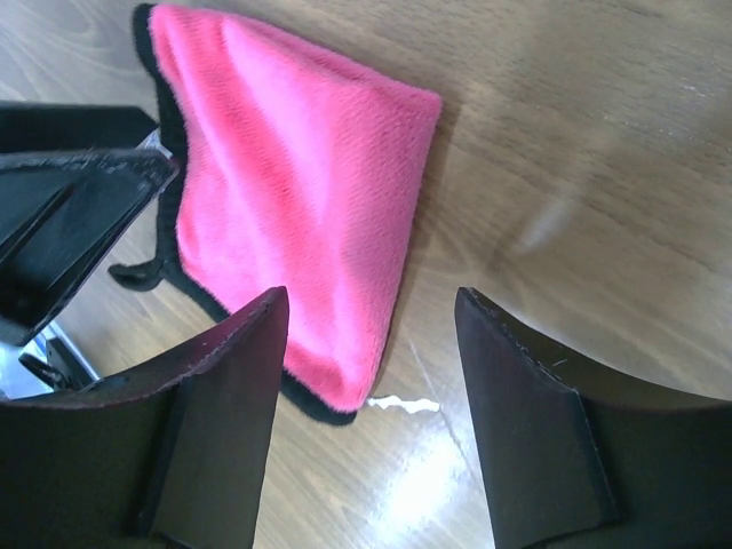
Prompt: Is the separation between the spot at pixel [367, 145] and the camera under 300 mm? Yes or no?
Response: Yes.

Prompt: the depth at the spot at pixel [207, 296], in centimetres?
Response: Depth: 24.9 cm.

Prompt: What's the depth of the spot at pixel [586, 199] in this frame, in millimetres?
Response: The camera is 131 mm from the spot at pixel [586, 199].

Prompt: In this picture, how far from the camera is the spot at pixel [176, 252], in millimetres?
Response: Maybe 250 mm.

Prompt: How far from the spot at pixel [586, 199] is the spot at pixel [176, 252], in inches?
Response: Best guess: 8.3 in.

